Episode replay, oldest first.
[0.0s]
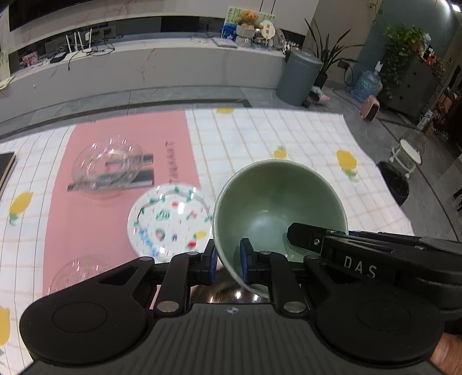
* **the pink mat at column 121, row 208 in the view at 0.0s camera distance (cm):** 32.8
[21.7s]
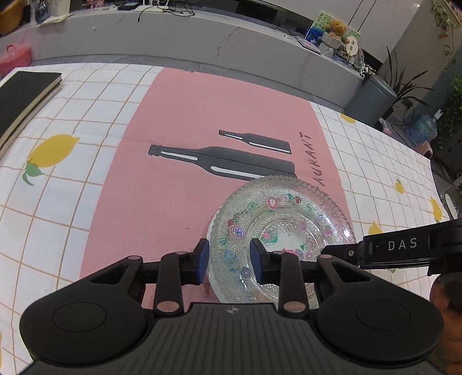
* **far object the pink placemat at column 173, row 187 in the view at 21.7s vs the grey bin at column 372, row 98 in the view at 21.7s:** grey bin
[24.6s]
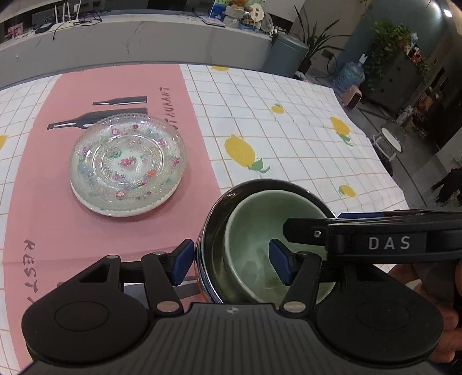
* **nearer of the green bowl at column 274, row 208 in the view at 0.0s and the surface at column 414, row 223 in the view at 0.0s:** green bowl at column 274, row 208 in the view at 0.0s
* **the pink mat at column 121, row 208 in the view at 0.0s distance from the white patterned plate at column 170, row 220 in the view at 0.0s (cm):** 9.0
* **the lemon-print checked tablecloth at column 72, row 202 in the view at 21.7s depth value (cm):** 16.8
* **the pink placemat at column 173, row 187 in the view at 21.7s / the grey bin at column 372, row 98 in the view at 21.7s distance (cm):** 151.4
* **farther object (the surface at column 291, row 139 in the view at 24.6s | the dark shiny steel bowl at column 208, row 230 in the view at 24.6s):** surface at column 291, row 139 in the view at 24.6s
